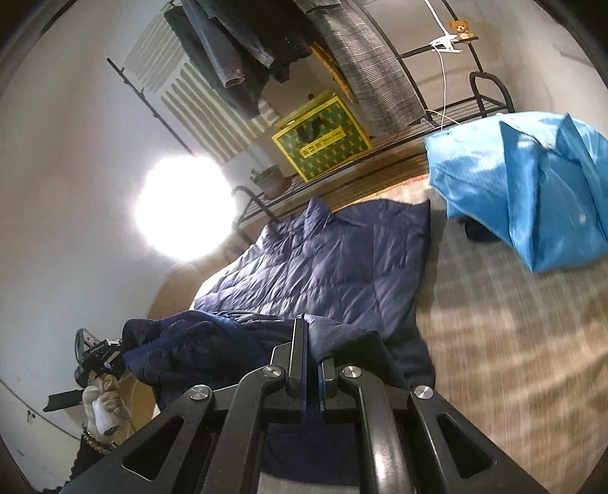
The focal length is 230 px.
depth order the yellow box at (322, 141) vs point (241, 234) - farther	point (241, 234)
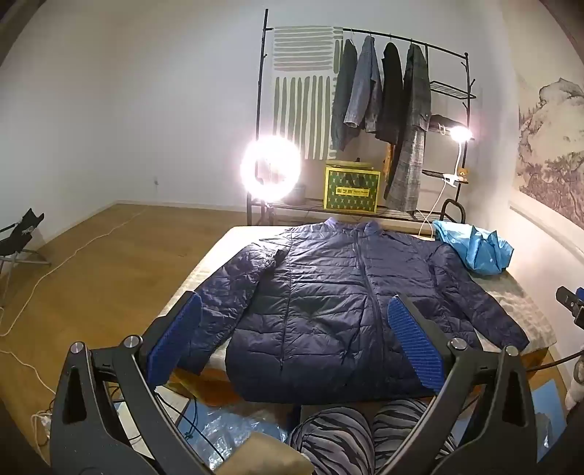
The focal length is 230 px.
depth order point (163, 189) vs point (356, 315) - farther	point (163, 189)
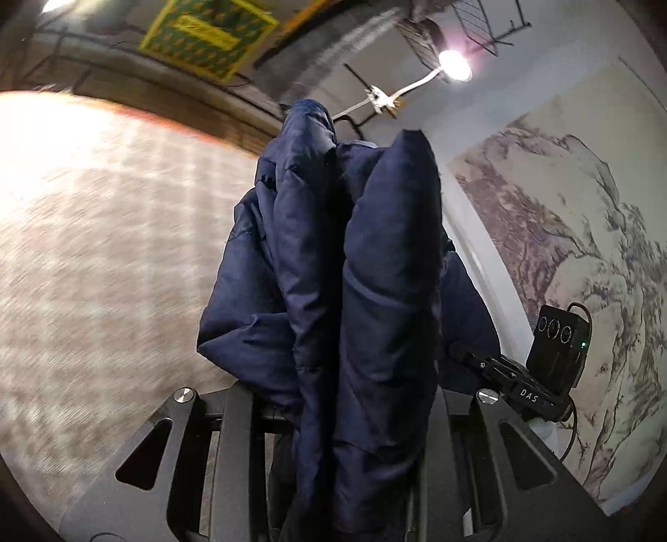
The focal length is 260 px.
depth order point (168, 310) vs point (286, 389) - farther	point (168, 310)
